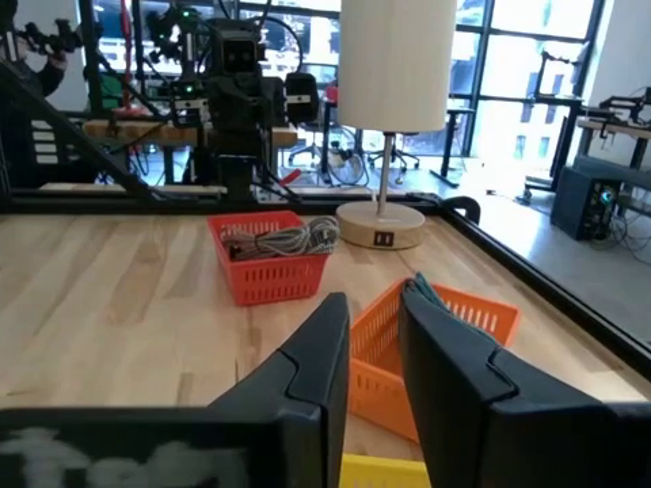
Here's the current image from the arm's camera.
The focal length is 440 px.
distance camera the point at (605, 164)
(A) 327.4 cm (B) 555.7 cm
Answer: A
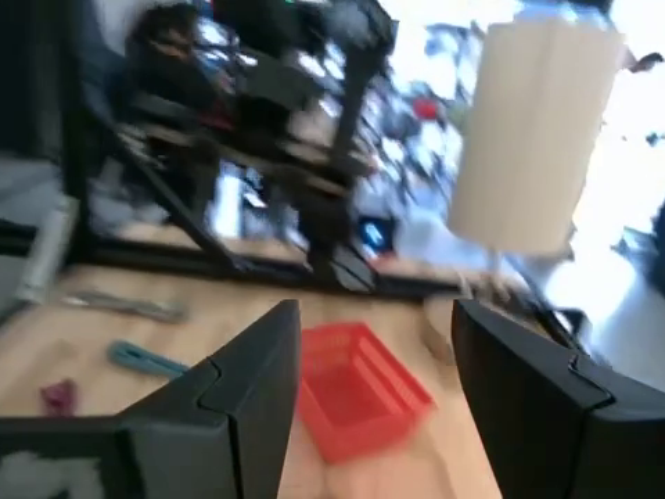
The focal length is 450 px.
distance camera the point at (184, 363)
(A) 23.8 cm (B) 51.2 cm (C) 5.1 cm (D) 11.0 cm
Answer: B
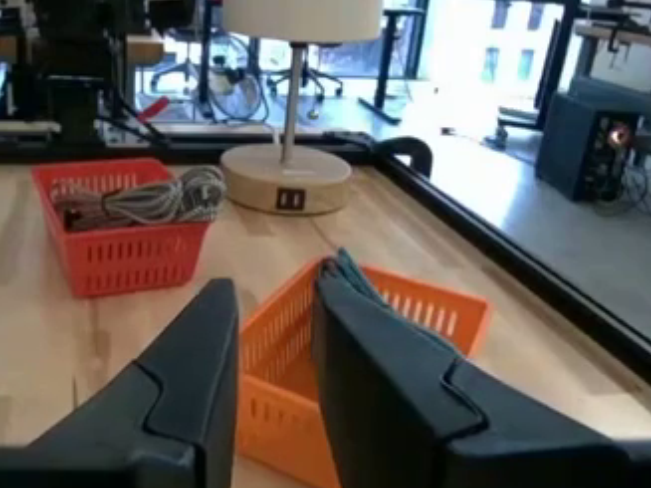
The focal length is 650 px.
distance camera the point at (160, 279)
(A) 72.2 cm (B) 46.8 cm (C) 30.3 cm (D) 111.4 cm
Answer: B
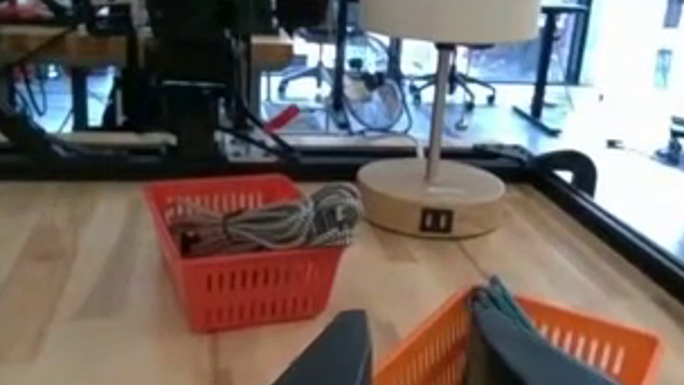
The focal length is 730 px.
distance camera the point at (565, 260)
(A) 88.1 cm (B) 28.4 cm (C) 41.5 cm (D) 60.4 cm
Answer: D
